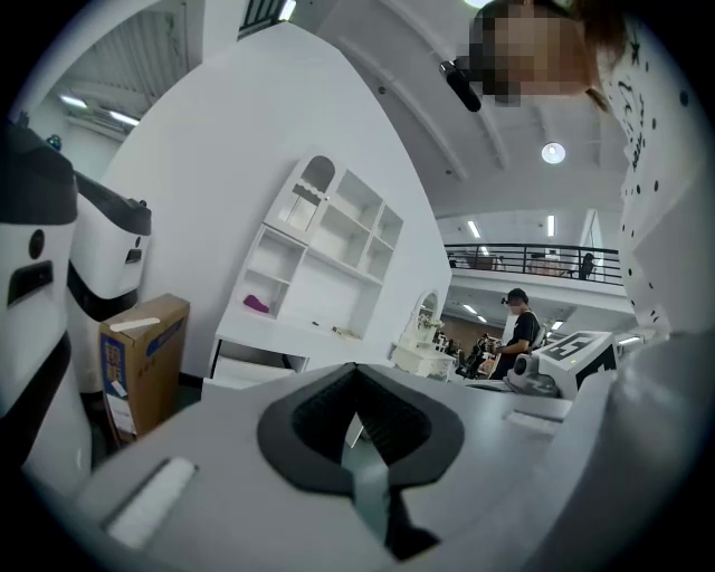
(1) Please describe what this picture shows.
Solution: A wide-angle view past a dark gripper shows a bright indoor space with a white shelved desk, a cardboard box, white-and-black machines and two people.
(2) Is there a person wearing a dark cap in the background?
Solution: Yes, a person in the background is wearing a dark cap.
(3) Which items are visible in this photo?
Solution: Gripper, white shelving unit, cardboard box, white-and-black machines, railing, people
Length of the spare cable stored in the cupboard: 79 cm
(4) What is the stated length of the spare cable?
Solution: 79 cm
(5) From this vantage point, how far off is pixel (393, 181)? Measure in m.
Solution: 1.63
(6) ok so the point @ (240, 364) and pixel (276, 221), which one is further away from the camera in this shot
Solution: pixel (276, 221)
